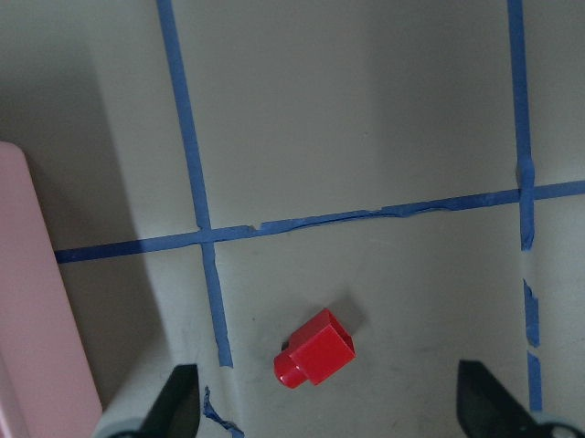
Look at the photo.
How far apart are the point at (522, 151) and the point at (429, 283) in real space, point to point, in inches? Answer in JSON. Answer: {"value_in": 4.6}
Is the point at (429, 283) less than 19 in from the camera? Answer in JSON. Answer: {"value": true}
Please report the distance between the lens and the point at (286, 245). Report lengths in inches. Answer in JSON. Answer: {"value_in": 12.5}
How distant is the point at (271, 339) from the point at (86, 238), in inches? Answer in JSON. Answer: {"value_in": 6.2}
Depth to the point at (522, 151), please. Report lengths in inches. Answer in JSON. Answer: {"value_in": 12.0}
